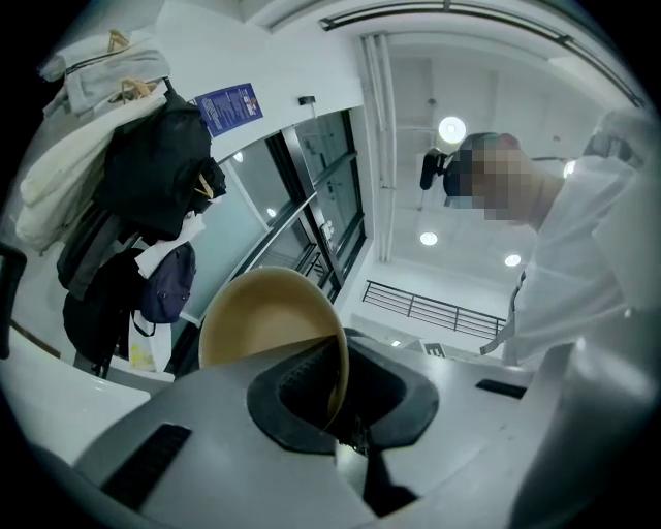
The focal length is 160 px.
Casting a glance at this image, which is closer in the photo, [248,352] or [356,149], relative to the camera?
[248,352]

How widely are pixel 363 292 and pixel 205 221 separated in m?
4.451

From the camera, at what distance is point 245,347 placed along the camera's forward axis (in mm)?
118

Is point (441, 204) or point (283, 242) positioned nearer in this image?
point (283, 242)

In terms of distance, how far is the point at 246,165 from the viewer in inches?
49.16

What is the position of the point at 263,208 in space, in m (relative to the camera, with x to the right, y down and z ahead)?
(-0.778, -0.596, 1.606)

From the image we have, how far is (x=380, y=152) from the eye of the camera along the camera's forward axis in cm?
292.4

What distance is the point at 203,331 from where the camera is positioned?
101 mm

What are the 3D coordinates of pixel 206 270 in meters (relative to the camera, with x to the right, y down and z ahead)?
(-1.134, 0.076, 1.162)

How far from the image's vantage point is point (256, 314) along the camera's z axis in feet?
0.403

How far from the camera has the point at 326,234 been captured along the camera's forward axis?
2561 millimetres

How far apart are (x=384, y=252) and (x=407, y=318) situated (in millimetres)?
2301

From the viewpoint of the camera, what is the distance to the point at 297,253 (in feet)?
7.480

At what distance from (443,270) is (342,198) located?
424.2 centimetres

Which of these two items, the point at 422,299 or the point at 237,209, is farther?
the point at 422,299

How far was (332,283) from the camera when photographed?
11.850 feet

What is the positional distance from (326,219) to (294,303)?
2.819 metres
